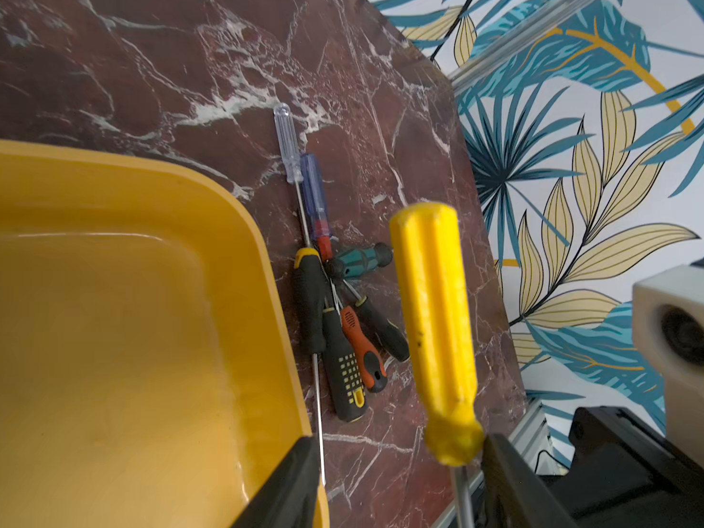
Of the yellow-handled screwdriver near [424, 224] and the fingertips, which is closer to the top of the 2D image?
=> the yellow-handled screwdriver near [424, 224]
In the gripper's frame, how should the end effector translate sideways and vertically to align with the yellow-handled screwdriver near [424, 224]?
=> right: 6 mm, then up: 61 mm
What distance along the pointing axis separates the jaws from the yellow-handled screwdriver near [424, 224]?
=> 12 mm
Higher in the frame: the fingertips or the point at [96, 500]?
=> the fingertips
